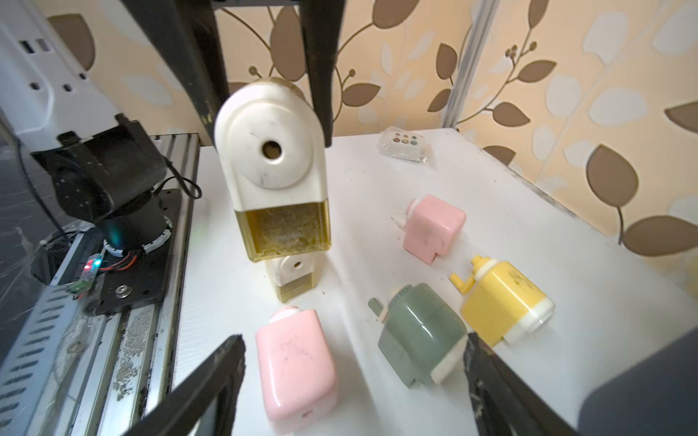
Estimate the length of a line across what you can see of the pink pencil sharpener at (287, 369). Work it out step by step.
Real size ≈ 5.5 cm
Edge pixels: (260, 374), (333, 362)
Size in the image = √((333 − 260)² + (374 − 362)²) = 74 px
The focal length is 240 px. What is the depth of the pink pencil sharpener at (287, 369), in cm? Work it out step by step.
Depth = focal length × real size ÷ size in the image = 240 × 5.5 ÷ 74 = 17.8 cm
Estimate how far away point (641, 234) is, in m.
0.441
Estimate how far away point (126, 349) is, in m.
0.248
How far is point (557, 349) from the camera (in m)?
0.292
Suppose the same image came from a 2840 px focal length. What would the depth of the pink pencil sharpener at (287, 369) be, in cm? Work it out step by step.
Depth = focal length × real size ÷ size in the image = 2840 × 5.5 ÷ 74 = 211.1 cm
